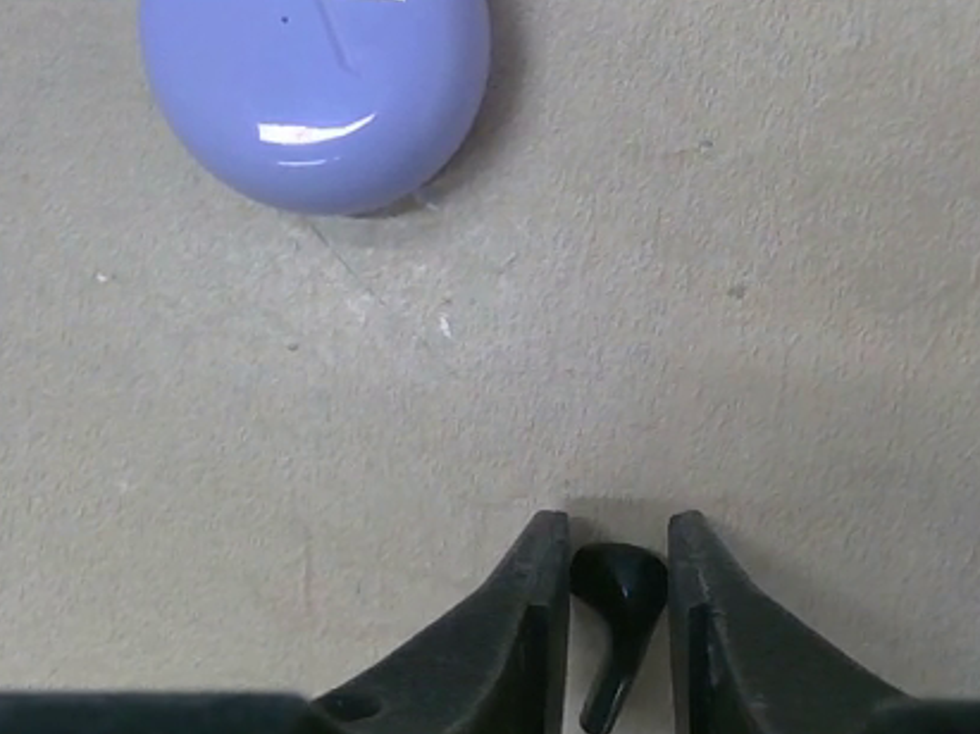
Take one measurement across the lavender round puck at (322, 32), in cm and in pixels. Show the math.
True size ≈ 4.8 cm
Edges: (141, 32), (487, 32)
Size in pixels = 487 − 141 = 346 px
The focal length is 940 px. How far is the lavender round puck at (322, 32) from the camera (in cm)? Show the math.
Depth = focal length × true size / size in pixels = 940 × 4.8 / 346 = 13.0 cm
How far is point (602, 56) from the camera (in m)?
0.142
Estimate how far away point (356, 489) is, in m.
0.156
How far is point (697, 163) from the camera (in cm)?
14.3
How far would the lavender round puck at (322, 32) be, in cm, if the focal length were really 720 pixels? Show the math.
Depth = focal length × true size / size in pixels = 720 × 4.8 / 346 = 10.0 cm
